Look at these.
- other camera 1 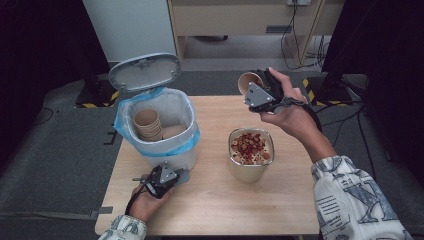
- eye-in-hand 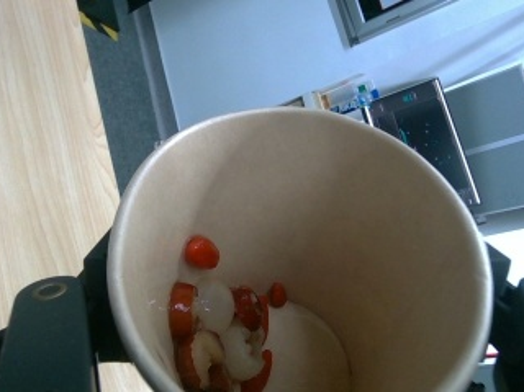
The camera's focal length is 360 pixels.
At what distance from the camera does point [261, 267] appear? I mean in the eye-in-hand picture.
13.5 centimetres.
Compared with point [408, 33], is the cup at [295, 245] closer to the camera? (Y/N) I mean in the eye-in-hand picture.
Y.
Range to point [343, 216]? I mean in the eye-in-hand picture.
11.0 centimetres.
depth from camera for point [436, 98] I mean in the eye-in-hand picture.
160.1 centimetres.
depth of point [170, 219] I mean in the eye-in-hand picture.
9.1 centimetres.
